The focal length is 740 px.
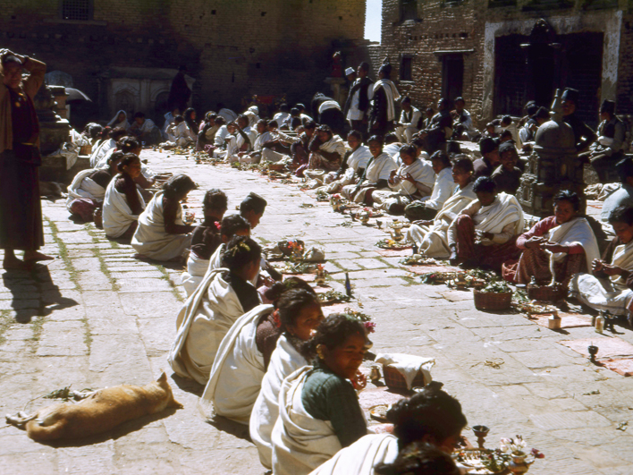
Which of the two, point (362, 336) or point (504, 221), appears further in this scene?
point (504, 221)

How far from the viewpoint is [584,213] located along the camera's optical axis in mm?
8416

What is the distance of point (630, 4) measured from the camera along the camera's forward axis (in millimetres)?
15103

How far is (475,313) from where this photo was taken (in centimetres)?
630

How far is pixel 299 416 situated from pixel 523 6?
681 inches

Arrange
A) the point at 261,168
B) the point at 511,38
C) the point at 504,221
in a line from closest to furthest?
the point at 504,221 < the point at 261,168 < the point at 511,38

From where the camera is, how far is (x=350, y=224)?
391 inches

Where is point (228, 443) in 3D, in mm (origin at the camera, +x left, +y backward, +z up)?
(475, -3980, -1108)

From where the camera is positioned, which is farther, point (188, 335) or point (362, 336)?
point (188, 335)

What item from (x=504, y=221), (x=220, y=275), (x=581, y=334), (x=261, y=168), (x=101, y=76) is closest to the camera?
(x=220, y=275)

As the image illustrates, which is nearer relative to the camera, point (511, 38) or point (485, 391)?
point (485, 391)

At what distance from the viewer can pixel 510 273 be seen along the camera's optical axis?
282 inches

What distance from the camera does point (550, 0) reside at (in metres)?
17.5

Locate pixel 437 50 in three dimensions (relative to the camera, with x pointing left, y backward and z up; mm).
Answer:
(-3600, -22069, 5556)

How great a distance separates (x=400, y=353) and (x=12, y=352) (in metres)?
2.69

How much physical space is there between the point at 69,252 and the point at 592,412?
5.73 m

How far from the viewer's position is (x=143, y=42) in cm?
2630

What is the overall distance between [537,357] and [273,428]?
8.11 ft

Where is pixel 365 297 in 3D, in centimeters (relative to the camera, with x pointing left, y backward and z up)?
(-44, -672, -54)

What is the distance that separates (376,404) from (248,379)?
843 mm

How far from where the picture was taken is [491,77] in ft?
64.4

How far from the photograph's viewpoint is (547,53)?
17948mm

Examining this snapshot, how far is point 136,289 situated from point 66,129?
6.18 meters
